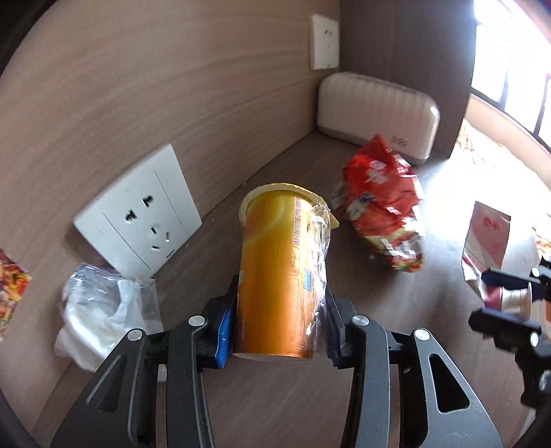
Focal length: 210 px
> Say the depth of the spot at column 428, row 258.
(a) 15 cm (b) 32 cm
a
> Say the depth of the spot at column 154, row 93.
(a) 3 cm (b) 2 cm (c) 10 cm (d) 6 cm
c
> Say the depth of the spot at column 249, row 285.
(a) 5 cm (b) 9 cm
b
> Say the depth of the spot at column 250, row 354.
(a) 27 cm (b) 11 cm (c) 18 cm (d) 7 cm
d
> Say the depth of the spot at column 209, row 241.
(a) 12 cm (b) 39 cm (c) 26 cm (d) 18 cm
d
